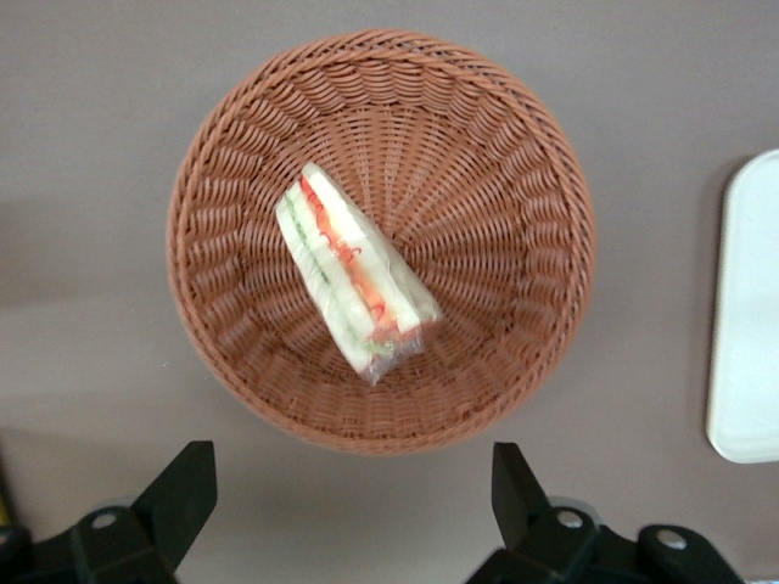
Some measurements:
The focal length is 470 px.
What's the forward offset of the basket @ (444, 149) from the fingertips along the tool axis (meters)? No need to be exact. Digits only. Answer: 0.20
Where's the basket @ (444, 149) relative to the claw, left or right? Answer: right
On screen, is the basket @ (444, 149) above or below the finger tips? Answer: above
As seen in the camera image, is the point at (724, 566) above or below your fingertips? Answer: below
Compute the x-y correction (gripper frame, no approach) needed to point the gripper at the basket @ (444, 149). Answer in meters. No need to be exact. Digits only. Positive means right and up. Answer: [0.05, 0.13]
